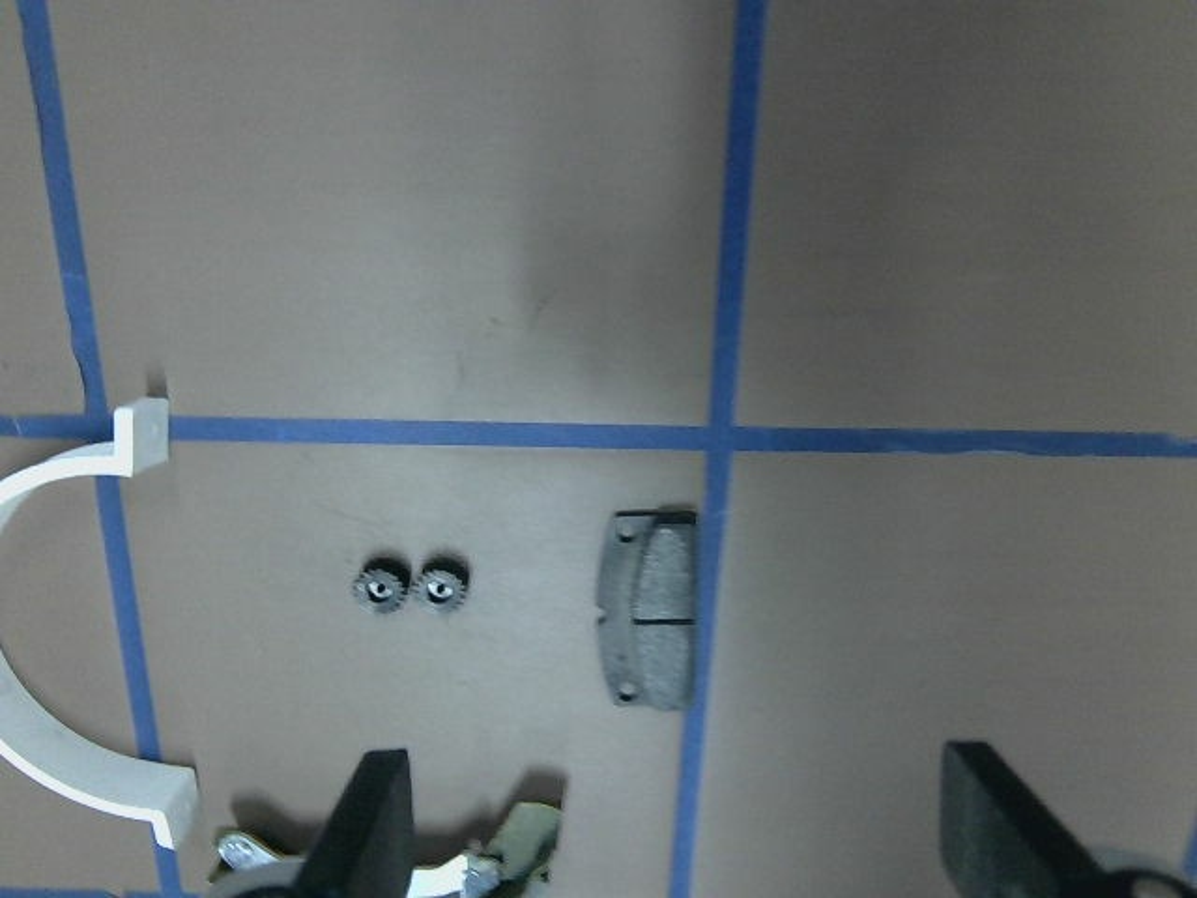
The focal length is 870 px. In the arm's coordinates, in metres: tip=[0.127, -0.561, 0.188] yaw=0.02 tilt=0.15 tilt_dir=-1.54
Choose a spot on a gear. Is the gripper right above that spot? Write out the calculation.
Gear: at (380, 590)
Where the gripper would land: (636, 471)
Gap right in the picture ≈ -0.105 m
Gap up in the picture ≈ -0.048 m
Picture right, in the arm's axes = (cos(yaw), sin(yaw)) = (cos(0.02), sin(0.02)) = (1.000, 0.020)
Picture up, in the arm's axes = (-sin(yaw), cos(yaw)) = (-0.020, 1.000)
Move = gap right × picture right + gap up × picture up = -0.105 × (1.000, 0.020) + (-0.048) × (-0.020, 1.000) = (-0.104, -0.050) m
New position = tip + move = (0.127, -0.561) + (-0.104, -0.050) = (0.023, -0.611) m
Distance to move = √((-0.104)² + (-0.050)²) = 0.115 m
Lined up (within 0.02 m)? 0.115 ≥ 0.02, so no
